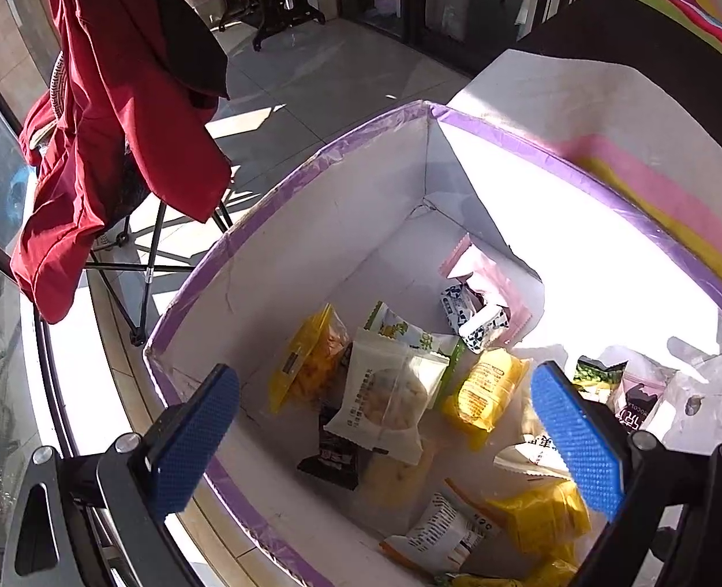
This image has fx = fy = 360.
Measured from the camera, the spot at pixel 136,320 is 0.80 meters away.
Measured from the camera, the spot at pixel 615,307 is 0.22 meters away.
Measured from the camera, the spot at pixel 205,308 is 0.18 meters away.
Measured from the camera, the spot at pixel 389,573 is 0.16 meters away.
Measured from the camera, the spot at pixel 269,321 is 0.24 meters away.
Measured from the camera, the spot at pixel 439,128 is 0.23 meters away.
